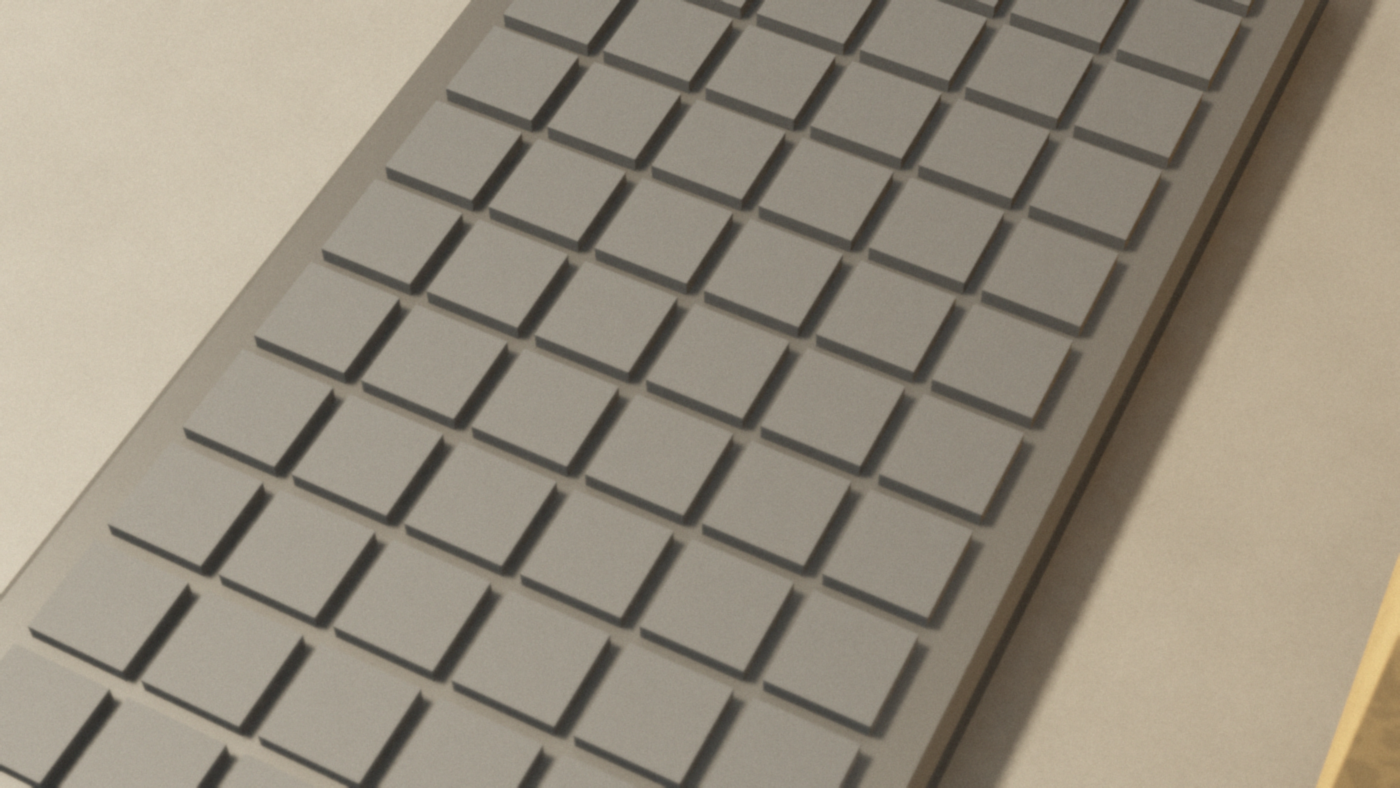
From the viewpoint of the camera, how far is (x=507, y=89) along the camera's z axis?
392 millimetres

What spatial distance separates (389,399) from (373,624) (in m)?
0.040

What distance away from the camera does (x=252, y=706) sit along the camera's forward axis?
325 mm

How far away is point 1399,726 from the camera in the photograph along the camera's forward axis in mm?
256

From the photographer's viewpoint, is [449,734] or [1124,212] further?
[1124,212]

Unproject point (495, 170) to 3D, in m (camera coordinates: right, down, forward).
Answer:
(-0.033, -0.036, 0.382)

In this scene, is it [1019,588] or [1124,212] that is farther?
[1124,212]

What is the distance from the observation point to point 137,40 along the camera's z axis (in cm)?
42.3

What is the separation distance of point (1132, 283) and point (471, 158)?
10.6 cm

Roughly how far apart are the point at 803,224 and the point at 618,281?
0.031m

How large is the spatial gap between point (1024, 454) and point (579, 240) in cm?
7.7

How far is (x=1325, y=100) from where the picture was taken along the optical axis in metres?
0.411

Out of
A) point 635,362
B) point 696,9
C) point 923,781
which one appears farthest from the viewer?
point 696,9

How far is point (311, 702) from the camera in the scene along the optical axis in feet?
1.066

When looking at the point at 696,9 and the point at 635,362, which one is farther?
the point at 696,9

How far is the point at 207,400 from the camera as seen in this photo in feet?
1.166

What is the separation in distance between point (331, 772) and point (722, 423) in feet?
0.257

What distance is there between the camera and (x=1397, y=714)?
255 millimetres

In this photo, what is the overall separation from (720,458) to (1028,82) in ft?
0.293

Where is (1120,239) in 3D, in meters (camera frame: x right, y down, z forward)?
(0.065, -0.024, 0.372)

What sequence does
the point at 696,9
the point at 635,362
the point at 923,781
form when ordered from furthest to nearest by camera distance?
1. the point at 696,9
2. the point at 635,362
3. the point at 923,781

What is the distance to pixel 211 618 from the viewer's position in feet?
1.093

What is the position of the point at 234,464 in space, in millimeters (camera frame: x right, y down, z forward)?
(-68, 10, 352)
